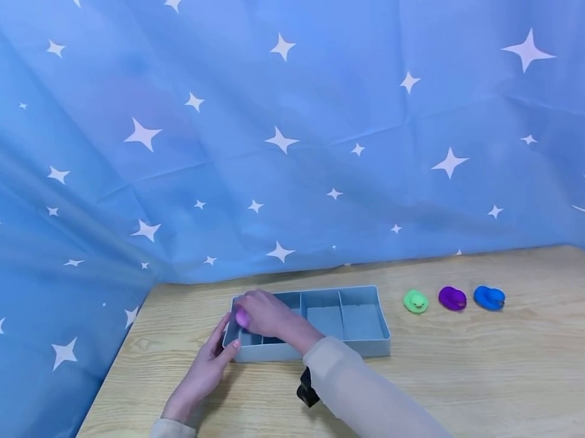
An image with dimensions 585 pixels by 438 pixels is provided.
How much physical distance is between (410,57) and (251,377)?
0.63m

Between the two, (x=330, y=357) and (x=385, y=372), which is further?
(x=385, y=372)

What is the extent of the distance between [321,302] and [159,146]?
454 millimetres

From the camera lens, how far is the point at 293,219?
1.983 feet

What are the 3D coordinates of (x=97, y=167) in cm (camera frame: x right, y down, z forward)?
(-33.8, -9.9, 48.8)

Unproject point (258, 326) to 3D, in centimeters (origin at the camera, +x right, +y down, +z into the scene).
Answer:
(-5.7, 19.9, 47.9)

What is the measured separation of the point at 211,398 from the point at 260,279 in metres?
0.30

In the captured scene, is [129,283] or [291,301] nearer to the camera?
[291,301]

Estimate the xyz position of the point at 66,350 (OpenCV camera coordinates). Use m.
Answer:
(-0.399, 0.259, 0.496)

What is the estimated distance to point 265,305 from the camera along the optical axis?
49.1 cm

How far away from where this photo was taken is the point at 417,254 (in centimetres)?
65.5

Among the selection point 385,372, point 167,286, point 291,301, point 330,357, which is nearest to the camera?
point 330,357

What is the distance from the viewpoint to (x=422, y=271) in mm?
648

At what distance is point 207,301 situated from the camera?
67.3 cm

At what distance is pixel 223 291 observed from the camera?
2.286 ft

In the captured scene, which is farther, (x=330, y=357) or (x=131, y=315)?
(x=131, y=315)

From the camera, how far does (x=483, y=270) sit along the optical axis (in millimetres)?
625

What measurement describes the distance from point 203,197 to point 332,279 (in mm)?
347

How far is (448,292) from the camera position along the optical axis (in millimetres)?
567

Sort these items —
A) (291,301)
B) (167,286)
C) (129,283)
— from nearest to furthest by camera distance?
(291,301), (129,283), (167,286)

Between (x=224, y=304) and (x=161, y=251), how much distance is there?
7.70 inches

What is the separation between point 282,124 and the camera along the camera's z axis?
0.46 m

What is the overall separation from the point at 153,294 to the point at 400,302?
1.922 feet
